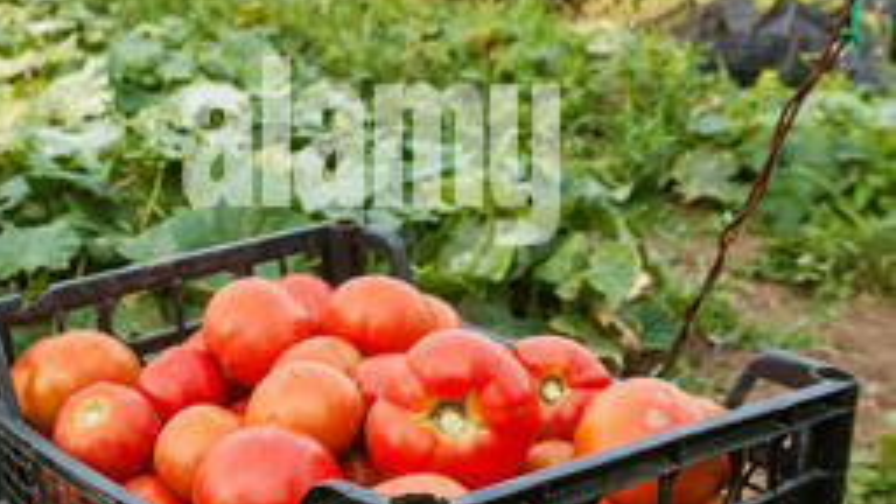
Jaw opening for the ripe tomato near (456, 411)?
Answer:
10.6 cm wide.
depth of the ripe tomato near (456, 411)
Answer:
109.6 cm or so.
